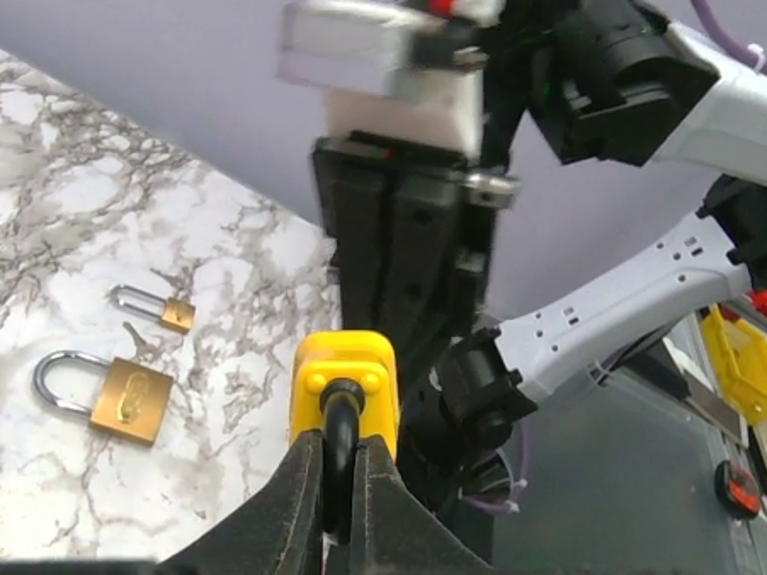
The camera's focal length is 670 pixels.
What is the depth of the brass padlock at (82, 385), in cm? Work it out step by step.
True size ~ 10.1 cm
Endpoints: (34, 369), (163, 412)
Size in the image = sqrt((163 - 34)**2 + (412 - 369)**2) = 136 px
Depth = focal length * true size / size in the image = 670 * 10.1 / 136 = 49.8 cm
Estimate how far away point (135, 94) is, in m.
0.767
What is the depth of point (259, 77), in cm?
73.8
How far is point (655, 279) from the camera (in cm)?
51.5
